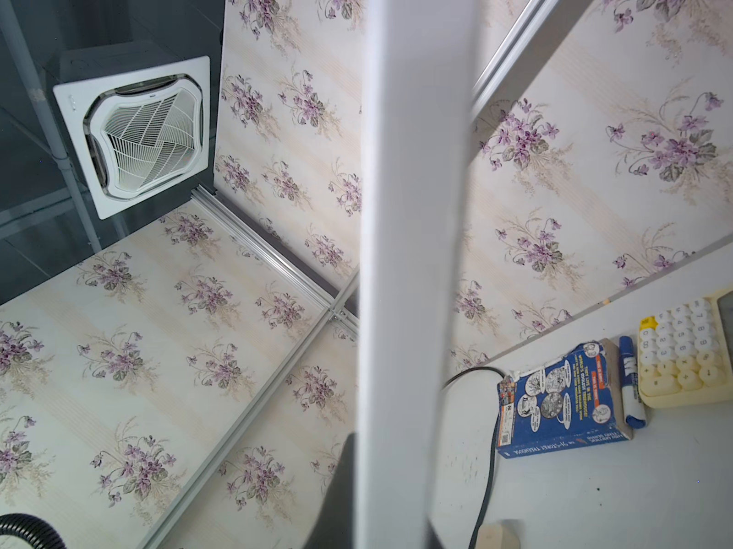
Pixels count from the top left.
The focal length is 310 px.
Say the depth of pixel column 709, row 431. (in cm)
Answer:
30.4 cm
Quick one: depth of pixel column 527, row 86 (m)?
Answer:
0.493 m
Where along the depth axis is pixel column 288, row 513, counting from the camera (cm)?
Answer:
68.8 cm
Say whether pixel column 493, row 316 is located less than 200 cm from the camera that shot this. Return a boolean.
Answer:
True
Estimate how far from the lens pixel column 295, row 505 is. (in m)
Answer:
0.700 m
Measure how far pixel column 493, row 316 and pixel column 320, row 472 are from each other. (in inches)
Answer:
21.7 in
